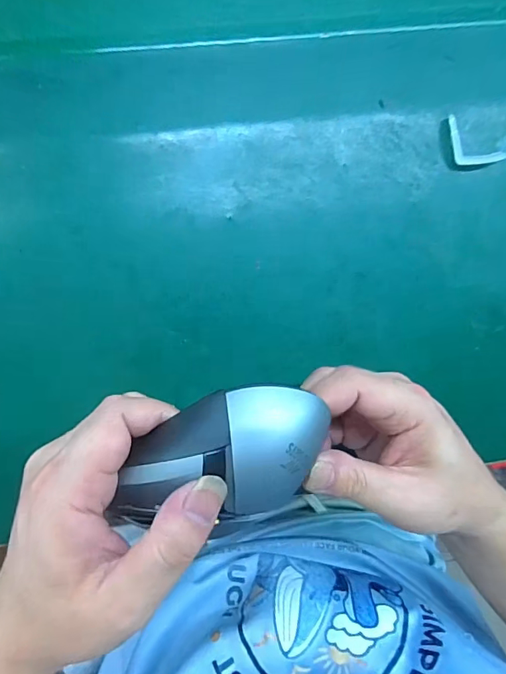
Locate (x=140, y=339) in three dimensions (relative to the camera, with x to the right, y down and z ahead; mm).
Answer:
(-73, 2, 289)

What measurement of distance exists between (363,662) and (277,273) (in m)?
0.242

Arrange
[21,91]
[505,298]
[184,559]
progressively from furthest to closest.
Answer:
[505,298]
[21,91]
[184,559]

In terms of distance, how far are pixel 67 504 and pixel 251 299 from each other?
165mm

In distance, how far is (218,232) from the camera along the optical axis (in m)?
0.291

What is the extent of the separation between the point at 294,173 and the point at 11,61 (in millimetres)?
186

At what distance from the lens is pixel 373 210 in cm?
30.1

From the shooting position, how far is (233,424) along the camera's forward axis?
194 millimetres

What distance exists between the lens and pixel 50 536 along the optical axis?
0.593ft

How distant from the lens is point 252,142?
0.286m

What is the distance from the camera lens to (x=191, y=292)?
0.292m

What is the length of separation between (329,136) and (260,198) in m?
0.061

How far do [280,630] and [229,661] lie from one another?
0.037 meters

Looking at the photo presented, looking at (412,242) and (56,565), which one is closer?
(56,565)

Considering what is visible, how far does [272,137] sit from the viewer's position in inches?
11.29

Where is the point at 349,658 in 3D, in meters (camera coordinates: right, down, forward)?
(0.058, 0.193, 0.273)

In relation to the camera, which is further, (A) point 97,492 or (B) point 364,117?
(B) point 364,117

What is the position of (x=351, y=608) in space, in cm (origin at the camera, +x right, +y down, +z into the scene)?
(6.3, 17.4, 29.2)

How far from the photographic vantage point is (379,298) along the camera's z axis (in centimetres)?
30.8

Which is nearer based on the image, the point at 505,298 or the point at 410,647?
the point at 410,647

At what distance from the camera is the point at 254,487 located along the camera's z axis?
0.200 meters

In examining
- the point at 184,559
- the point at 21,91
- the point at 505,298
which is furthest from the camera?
the point at 505,298

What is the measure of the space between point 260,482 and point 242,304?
0.425ft
